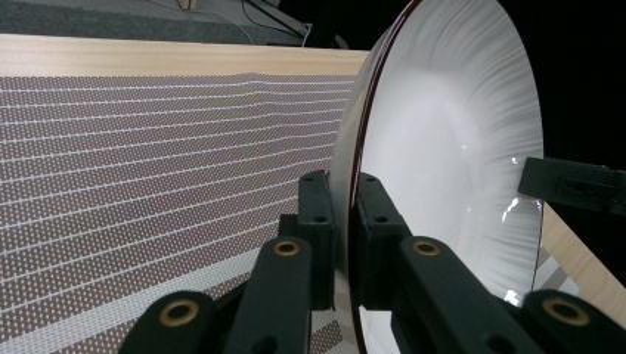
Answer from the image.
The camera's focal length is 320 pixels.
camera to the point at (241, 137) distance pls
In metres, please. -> 0.243 m
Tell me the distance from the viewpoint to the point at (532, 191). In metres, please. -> 0.191 m
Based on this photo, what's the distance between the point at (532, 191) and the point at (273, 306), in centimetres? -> 19.5 cm
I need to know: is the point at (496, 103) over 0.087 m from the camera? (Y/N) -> Y
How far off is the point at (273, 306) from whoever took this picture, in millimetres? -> 54 mm
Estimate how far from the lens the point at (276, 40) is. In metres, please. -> 1.642 m
